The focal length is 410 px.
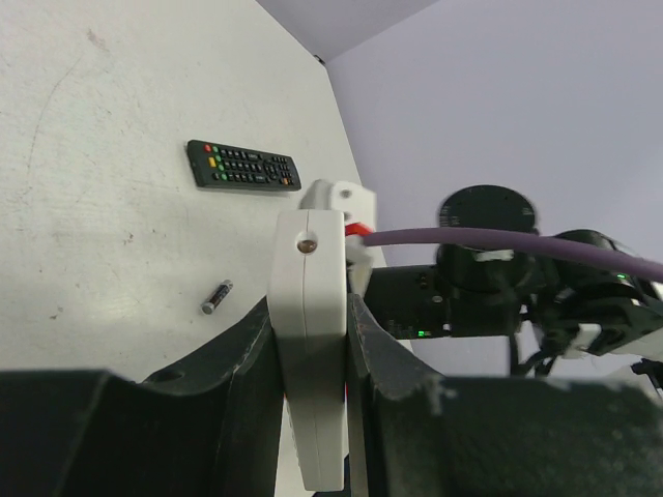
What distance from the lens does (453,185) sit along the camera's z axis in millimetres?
840

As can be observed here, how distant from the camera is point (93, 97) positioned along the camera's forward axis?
1.029ft

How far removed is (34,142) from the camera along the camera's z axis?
0.26 m

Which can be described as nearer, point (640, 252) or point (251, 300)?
point (251, 300)

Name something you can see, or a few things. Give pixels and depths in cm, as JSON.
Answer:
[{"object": "remote", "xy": [244, 168], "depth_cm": 44.3}]

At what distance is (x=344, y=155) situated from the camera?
0.84m

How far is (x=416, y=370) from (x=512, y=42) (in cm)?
91.0

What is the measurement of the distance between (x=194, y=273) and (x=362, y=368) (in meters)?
0.30

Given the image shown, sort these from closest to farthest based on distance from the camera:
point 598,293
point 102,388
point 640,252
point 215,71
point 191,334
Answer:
1. point 102,388
2. point 598,293
3. point 191,334
4. point 215,71
5. point 640,252

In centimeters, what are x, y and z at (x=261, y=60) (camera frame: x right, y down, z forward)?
(-10.4, -29.4, 61.8)

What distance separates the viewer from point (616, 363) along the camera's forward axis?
2.319ft

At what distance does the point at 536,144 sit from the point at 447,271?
0.65 metres

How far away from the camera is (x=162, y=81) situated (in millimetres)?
392

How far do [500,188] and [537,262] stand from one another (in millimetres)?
55

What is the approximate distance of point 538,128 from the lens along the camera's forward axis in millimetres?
777

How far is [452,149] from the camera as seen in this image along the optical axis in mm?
844

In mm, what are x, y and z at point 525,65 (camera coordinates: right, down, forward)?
(382, -365, 785)

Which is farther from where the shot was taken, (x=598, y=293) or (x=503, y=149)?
(x=503, y=149)
